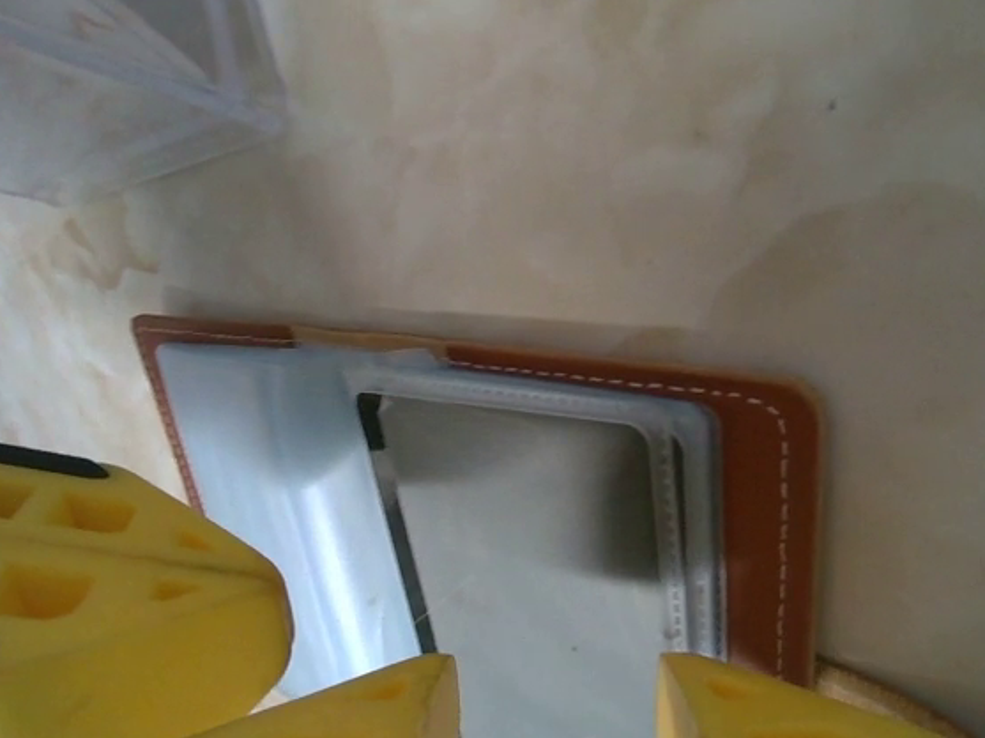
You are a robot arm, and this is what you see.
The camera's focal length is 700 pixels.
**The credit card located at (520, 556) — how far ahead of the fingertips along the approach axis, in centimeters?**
To be level with the credit card located at (520, 556), the gripper must still advance 2.2 cm.

